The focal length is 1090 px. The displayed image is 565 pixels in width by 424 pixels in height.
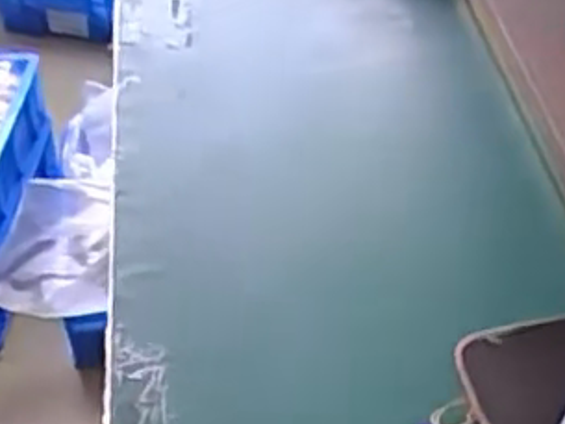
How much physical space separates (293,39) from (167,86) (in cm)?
7.2

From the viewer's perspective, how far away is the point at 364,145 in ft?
1.620

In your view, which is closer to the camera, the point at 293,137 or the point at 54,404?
the point at 293,137

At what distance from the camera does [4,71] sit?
1603mm

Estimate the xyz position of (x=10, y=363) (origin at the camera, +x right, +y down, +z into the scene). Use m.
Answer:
(-0.358, 0.201, 1.460)

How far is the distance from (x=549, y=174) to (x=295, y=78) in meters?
0.144

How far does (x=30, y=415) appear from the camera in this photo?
1.390 metres

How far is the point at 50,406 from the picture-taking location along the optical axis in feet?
4.583

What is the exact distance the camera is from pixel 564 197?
1.459 feet

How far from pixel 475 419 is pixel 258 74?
0.257m

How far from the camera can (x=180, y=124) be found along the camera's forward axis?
521mm

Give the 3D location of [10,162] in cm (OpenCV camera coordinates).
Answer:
(-38.1, -7.0, 156.2)

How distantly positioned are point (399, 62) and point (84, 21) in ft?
5.326

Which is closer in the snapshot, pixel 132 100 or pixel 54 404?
pixel 132 100

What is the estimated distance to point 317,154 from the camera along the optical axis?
49.4 centimetres

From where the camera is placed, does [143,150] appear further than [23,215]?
No

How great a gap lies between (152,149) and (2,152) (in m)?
1.107

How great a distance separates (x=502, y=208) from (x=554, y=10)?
0.160m

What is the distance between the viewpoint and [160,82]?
1.794ft

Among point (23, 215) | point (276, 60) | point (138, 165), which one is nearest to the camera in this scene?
point (138, 165)

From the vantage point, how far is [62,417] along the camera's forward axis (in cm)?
137.7

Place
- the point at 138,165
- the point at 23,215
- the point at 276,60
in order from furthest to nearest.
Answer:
the point at 23,215, the point at 276,60, the point at 138,165

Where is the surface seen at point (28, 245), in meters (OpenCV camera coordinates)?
(-0.317, 0.042, 1.390)
